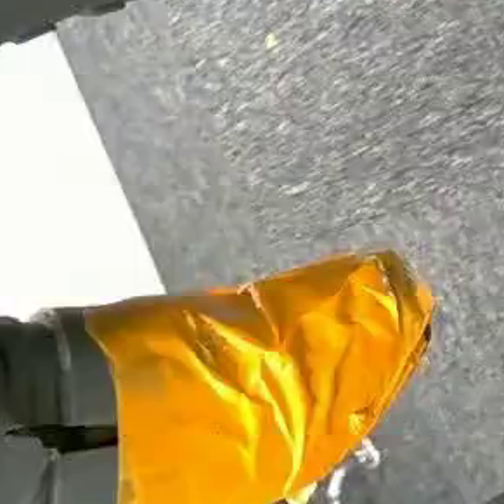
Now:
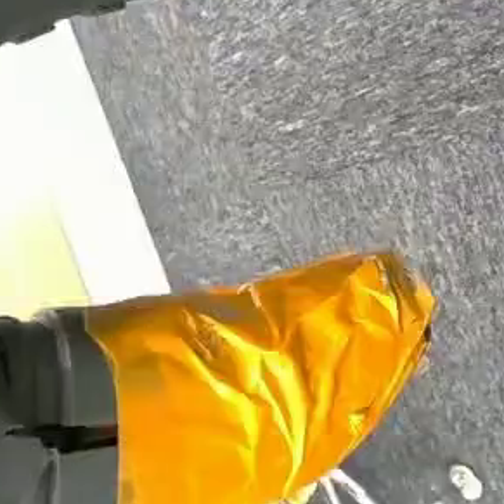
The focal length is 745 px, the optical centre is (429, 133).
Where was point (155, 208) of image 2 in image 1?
[173, 277]
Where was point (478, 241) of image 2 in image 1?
[482, 288]
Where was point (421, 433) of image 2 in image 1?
[444, 487]
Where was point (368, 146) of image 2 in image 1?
[370, 203]
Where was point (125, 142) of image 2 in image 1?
[141, 215]
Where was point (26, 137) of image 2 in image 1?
[47, 217]
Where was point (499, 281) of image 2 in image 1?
out of view
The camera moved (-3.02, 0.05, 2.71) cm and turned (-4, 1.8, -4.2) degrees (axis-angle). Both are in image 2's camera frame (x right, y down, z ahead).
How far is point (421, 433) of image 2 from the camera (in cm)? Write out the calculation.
Match in image 1: (444, 487)
Lens distortion: small
Without the rotation = (444, 487) rotated by (4, -1.8, 4.2) degrees = (397, 425)
Disparity in x = 397 - 421 = -24 px
Pixels from centre = 397 - 429 = -32 px
Depth = (focal length * move right - pixels from centre * move ahead) / disparity = (745 * (-3.02) - (-32) * 2.71) / (-24) = (-2249.9 - (-86.72)) / (-24) = -2163.18 / (-24) = 90.1 cm
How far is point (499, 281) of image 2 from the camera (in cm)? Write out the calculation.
Match in image 1: out of view, so can't triangulate
Depth by eye ≈ 75.8 cm
